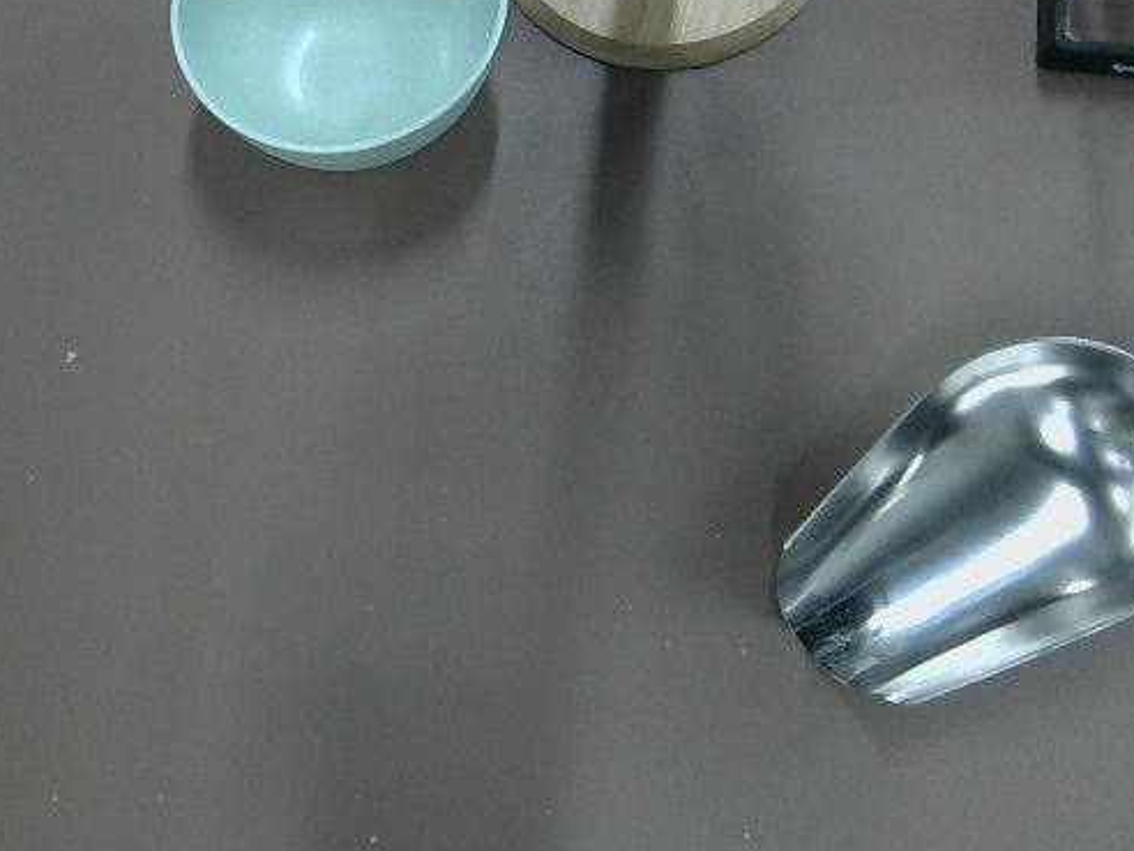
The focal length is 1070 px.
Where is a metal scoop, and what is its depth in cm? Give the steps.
Location: (994, 533)
Opposite edges: (930, 393), (1041, 654)
Span in pixels = √((1041 - 930)² + (654 - 393)²) = 284 px
Physical span ≈ 9.4 cm
Depth = focal length · physical span / span in pixels = 1070 · 9.4 / 284 = 35.4 cm
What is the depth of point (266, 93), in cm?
45.2
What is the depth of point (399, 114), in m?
0.453
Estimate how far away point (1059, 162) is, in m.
0.427
